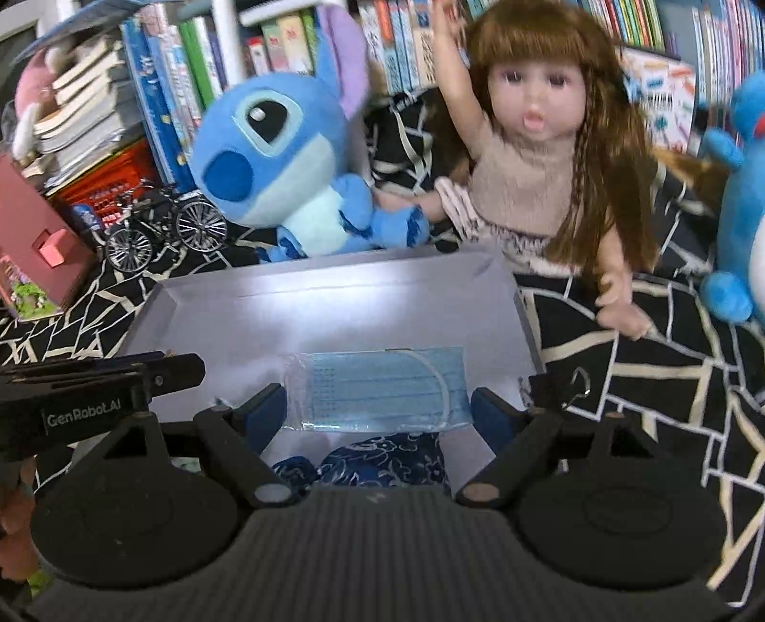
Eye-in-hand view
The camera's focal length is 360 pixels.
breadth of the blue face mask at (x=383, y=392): 1.4 inches
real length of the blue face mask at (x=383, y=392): 2.8 inches
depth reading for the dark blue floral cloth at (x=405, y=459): 6.4 inches
